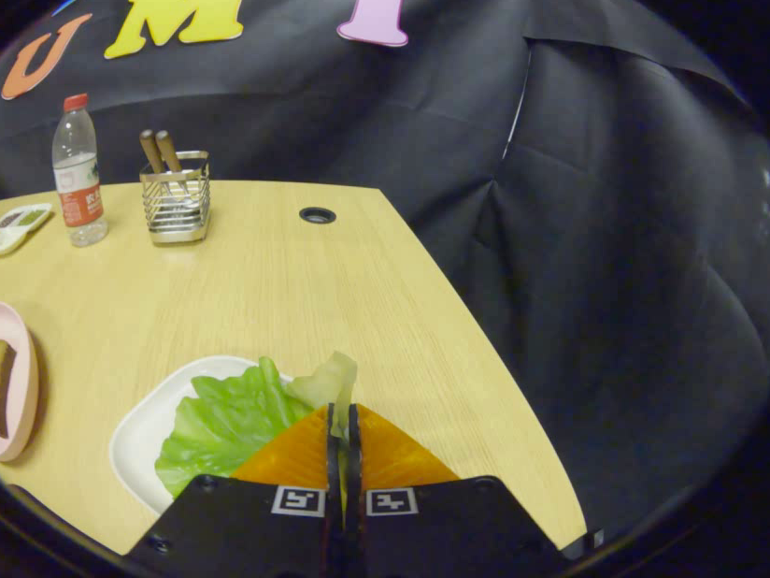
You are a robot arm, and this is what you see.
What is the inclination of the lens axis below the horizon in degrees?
37°
